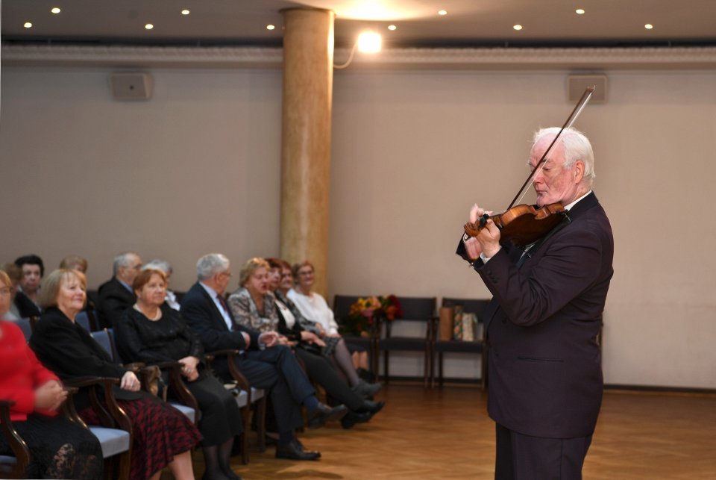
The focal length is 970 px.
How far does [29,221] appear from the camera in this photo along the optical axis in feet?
36.0

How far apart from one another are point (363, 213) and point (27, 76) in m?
4.12

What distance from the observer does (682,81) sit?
403 inches

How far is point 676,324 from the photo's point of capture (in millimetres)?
10234

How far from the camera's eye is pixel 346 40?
10227 millimetres

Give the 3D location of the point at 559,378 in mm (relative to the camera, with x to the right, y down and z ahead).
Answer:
(569, 389, 2736)

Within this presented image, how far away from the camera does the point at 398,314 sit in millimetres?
10227

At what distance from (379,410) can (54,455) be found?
12.0 feet

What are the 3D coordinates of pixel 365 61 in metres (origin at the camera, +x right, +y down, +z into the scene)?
(0.08, -1.92, 10.45)

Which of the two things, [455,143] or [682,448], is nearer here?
[682,448]

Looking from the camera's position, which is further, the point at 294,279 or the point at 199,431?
the point at 294,279

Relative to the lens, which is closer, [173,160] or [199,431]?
[199,431]

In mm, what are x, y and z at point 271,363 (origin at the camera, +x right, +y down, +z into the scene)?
(-591, 838, 6598)

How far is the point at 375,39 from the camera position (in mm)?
9570

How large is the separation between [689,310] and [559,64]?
9.60 ft

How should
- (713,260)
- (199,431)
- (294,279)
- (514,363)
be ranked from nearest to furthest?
1. (514,363)
2. (199,431)
3. (294,279)
4. (713,260)

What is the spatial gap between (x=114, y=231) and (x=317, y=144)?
2.88 meters

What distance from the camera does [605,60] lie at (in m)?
9.97

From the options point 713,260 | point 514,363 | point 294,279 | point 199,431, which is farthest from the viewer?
point 713,260

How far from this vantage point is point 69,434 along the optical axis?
4.16m

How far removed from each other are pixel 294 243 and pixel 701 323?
438cm

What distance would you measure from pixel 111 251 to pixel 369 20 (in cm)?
395

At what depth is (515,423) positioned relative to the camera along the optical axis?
2789 millimetres
